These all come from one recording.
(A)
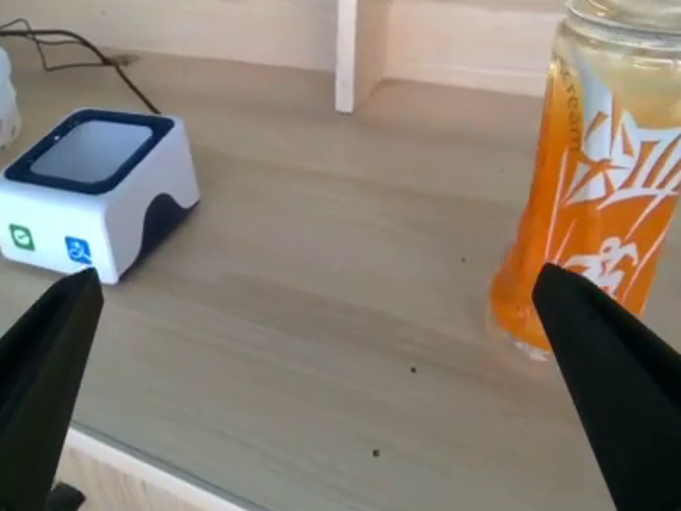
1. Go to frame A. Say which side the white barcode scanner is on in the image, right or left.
left
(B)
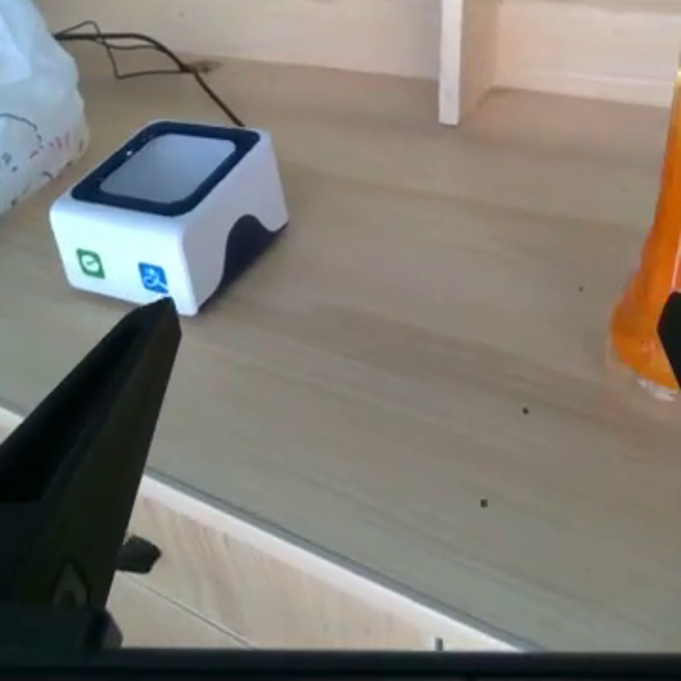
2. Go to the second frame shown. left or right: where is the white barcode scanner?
left
